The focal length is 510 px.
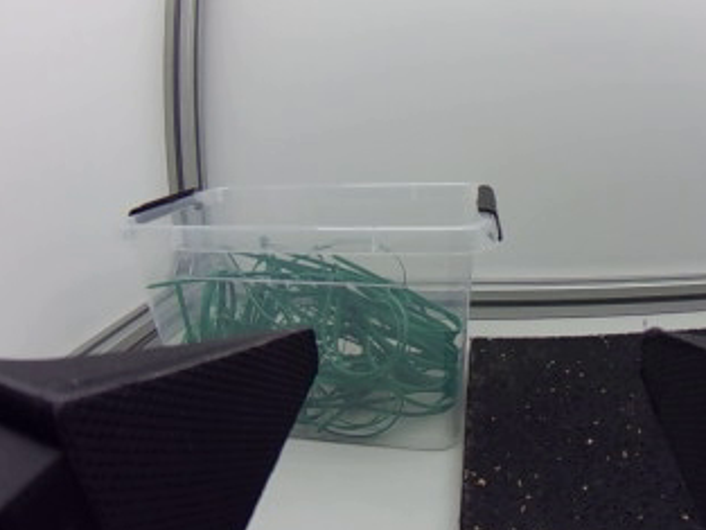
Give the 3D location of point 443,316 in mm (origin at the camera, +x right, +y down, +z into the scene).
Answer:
(57, 33, 321)

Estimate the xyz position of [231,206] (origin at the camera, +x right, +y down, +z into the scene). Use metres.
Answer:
(-0.127, -0.057, 0.517)

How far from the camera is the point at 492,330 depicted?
22.17 inches

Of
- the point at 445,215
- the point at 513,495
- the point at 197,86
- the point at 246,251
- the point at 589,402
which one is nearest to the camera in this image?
the point at 513,495

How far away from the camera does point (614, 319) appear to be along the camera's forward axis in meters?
0.544

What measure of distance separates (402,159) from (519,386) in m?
0.320

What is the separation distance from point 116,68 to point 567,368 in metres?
0.575

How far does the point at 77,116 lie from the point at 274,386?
0.501m

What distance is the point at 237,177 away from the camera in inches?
26.67

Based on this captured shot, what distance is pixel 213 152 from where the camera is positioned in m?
0.677

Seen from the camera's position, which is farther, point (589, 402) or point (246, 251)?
point (589, 402)

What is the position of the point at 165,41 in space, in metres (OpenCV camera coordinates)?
(-0.261, -0.278, 0.599)

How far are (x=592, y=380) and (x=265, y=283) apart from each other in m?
0.287

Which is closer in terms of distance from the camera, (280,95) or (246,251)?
(246,251)

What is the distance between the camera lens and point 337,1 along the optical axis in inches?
22.76

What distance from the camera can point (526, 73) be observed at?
21.51 inches

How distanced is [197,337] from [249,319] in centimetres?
5.5

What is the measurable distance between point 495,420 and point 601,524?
0.133 m

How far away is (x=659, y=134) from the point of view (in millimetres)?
523

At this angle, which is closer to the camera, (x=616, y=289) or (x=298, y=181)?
(x=616, y=289)

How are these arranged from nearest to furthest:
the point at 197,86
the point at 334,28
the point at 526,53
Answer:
the point at 526,53 < the point at 334,28 < the point at 197,86

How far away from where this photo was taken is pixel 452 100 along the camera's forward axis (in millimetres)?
579

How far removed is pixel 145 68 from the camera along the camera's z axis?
0.574m
